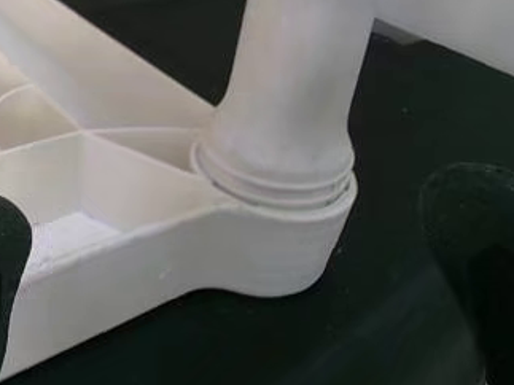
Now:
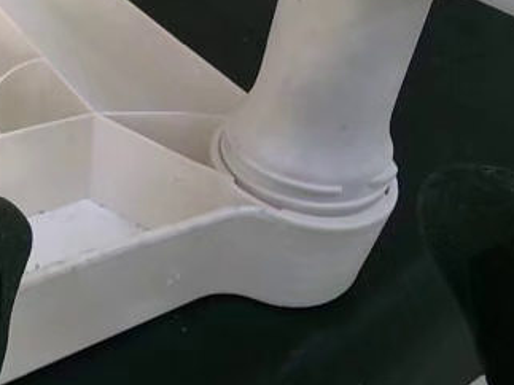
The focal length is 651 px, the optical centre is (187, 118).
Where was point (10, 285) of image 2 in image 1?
on the gripper
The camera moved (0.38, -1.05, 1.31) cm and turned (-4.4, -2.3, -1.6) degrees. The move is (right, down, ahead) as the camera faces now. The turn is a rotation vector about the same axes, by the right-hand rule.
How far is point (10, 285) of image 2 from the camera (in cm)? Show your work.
Match in image 1: it moves with the camera, so can't triangulate
Depth by eye ~ 9.0 cm
